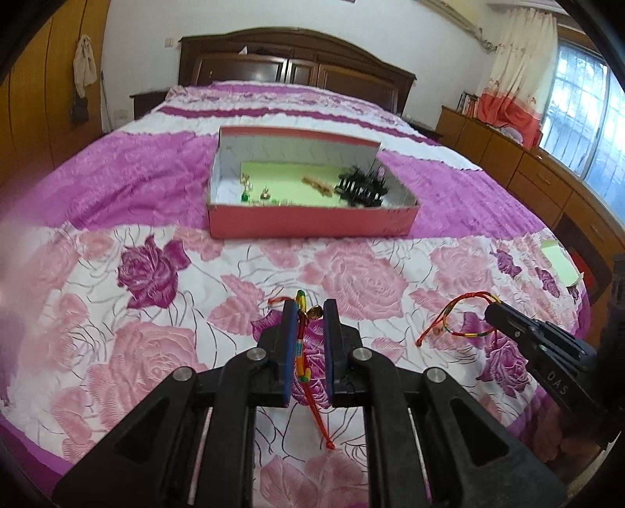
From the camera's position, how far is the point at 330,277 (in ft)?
0.797

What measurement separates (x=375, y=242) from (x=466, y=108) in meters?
2.634

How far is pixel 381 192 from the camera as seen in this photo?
0.353 m

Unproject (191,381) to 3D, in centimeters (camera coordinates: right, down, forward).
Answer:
(-3.7, 4.1, 6.0)

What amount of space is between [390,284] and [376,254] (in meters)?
0.049

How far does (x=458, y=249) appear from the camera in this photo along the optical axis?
0.329m

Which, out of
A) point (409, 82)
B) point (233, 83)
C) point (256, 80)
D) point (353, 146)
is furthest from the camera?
point (409, 82)

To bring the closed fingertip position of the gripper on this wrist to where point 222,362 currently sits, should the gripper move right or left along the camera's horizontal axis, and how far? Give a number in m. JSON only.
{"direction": "left", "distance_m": 0.063}

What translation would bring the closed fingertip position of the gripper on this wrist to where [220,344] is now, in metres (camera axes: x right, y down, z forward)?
(-0.067, 0.038, 0.035)

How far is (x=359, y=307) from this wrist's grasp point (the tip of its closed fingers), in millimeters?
102

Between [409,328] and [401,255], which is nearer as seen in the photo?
[409,328]

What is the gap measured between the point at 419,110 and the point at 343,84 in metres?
0.892

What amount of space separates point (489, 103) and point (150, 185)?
2.578m

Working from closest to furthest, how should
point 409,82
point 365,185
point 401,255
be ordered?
point 401,255, point 365,185, point 409,82

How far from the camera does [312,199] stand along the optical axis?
35.0cm

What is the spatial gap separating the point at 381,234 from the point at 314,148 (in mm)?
180

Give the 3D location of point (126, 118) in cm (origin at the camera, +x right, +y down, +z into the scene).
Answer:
(-168.2, -121.4, 148.4)

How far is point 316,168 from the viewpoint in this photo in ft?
1.301

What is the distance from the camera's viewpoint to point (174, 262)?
21.1 cm

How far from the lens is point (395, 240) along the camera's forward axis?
31.6cm

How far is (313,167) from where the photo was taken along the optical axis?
39.4 cm

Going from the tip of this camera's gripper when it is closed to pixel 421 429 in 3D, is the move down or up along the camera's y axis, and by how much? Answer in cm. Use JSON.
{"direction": "down", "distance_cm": 2.1}

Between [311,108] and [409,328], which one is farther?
[311,108]

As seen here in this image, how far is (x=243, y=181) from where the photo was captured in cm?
35.5

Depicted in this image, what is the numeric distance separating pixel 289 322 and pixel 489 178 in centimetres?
110.0

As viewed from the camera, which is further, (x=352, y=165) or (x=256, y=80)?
(x=256, y=80)

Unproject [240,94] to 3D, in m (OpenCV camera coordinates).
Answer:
(-0.407, -0.918, 1.164)
